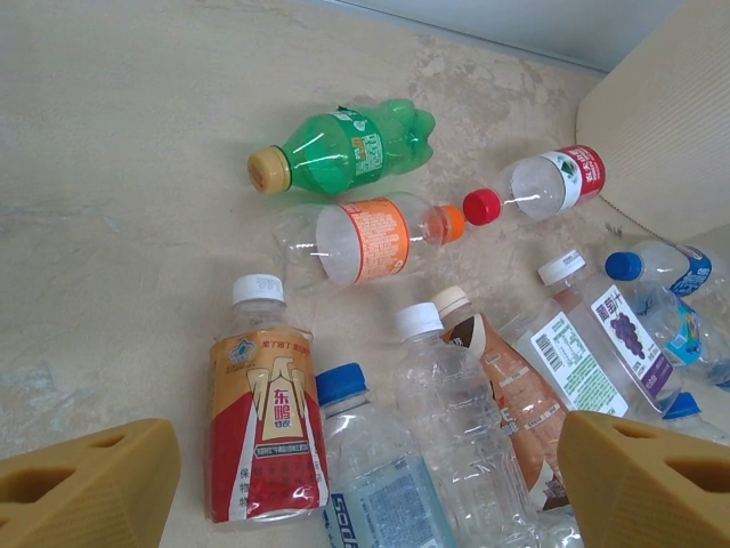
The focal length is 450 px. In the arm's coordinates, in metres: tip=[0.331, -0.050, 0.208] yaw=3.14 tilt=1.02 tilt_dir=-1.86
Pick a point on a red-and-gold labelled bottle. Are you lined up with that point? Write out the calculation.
Red-and-gold labelled bottle: pixel (262, 428)
Where the gripper would land if lowered straight down: (237, 475)
Error right in the image ≈ 0.009 m
Error up in the image ≈ 0.021 m
Image right, in the arm's axes = (cos(yaw), sin(yaw)) = (cos(3.14), sin(3.14)) = (-1.000, 0.002)
Image up, in the arm's axes = (-sin(yaw), cos(yaw)) = (-0.002, -1.000)
Move = error right * image right + error up * image up = 0.009 * (-1.000, 0.002) + 0.021 * (-0.002, -1.000) = (-0.009, -0.021) m
New position = tip + move = (0.331, -0.050) + (-0.009, -0.021) = (0.322, -0.071) m
Length of the move = sqrt((-0.009)^2 + (-0.021)^2) = 0.023 m
Lined up (within 0.02 m)? 0.023 >= 0.02, so no
